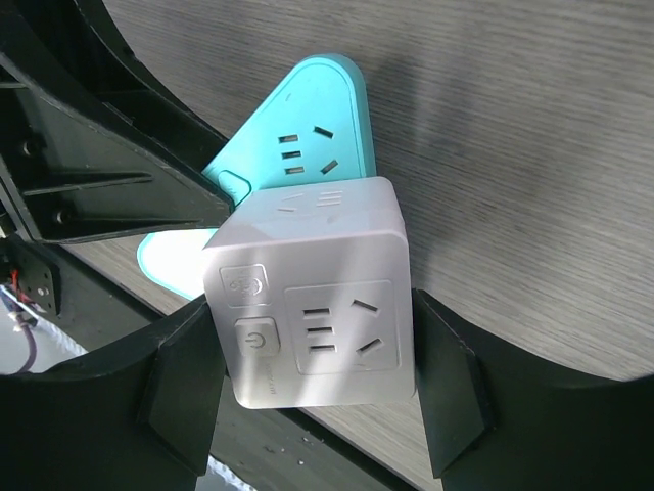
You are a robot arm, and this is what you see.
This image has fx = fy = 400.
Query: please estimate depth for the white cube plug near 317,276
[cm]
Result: 10.9 centimetres, roughly.
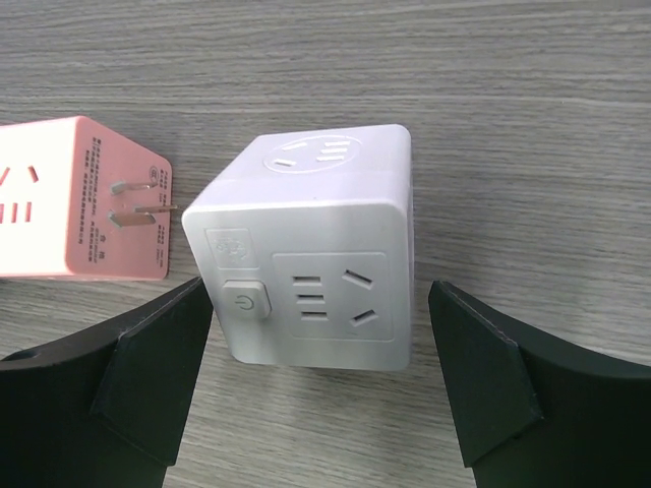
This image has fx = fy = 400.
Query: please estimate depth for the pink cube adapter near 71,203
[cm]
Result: 13.9 centimetres, roughly.
